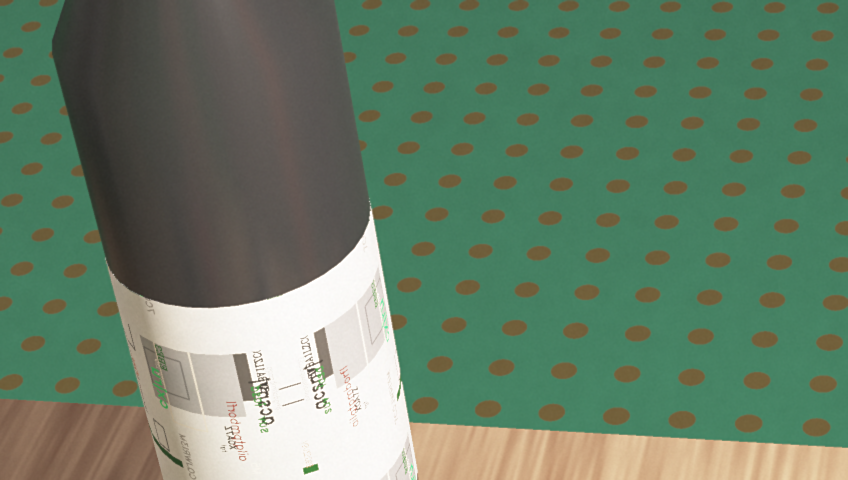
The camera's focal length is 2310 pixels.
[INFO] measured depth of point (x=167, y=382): 748 millimeters
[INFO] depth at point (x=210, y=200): 695 millimeters
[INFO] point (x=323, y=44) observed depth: 695 millimeters
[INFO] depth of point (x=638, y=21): 2400 millimeters
